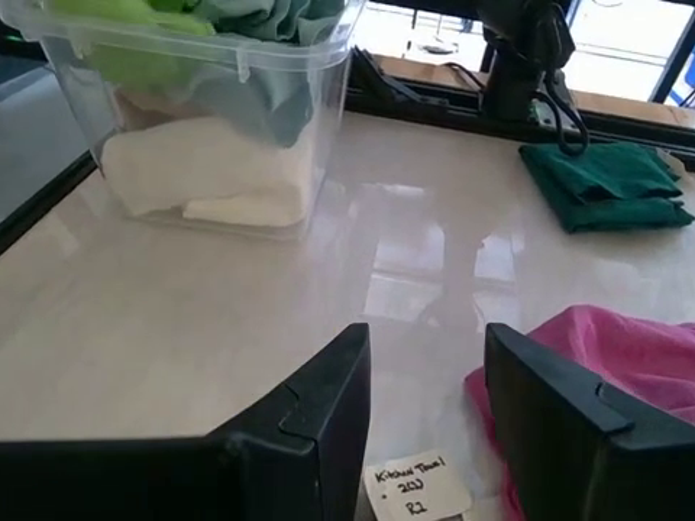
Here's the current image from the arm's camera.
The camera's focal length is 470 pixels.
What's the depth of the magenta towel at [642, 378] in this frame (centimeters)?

Its depth is about 21.9 cm.

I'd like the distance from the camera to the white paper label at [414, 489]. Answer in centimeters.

The white paper label at [414, 489] sits about 23.0 cm away.

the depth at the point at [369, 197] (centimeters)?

About 40.3 cm.

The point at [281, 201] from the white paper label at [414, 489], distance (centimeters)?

It's about 20.6 cm.

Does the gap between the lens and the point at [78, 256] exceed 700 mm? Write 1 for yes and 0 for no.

0

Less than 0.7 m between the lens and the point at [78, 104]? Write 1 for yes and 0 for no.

1

